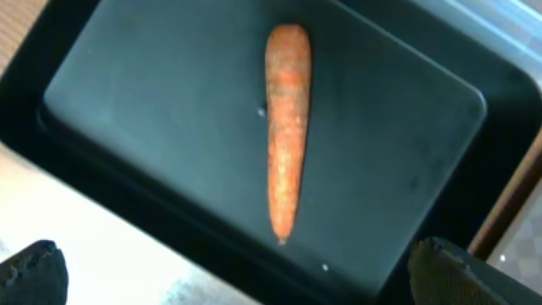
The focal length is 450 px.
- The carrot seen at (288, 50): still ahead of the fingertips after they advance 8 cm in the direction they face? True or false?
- True
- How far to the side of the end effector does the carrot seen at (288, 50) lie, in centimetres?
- Approximately 3.1 cm right.
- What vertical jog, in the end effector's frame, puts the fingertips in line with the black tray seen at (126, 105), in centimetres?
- The gripper should go 5.3 cm down.
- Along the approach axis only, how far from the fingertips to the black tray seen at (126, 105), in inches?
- About 7.2 in, forward only.
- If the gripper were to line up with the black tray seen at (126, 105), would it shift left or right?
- Easy: left.
